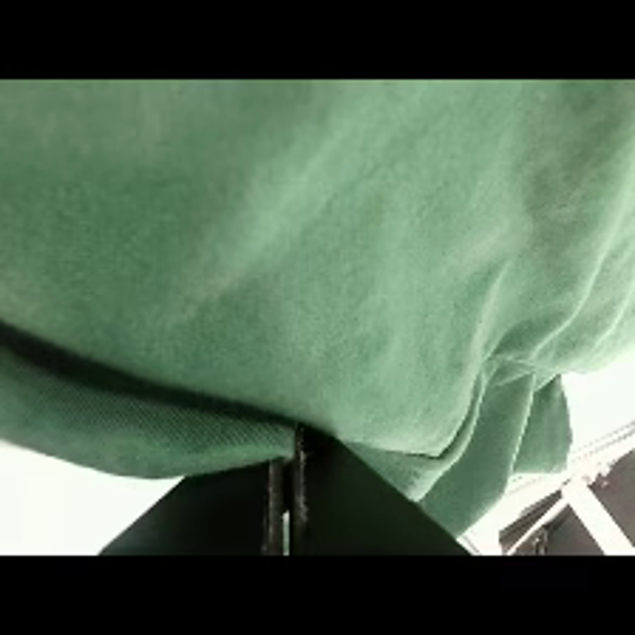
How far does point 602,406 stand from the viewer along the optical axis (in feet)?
1.129

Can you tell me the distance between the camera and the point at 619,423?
39.5 cm
